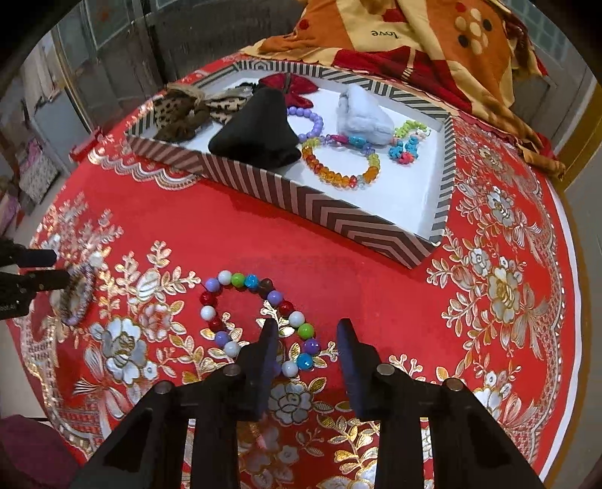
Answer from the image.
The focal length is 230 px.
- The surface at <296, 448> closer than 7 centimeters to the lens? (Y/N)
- N
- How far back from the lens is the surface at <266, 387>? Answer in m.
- 0.078 meters
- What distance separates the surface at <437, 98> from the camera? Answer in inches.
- 11.2 inches
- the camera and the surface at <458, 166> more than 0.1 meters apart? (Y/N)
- Y
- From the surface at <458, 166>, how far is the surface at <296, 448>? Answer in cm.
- 30.9 centimeters
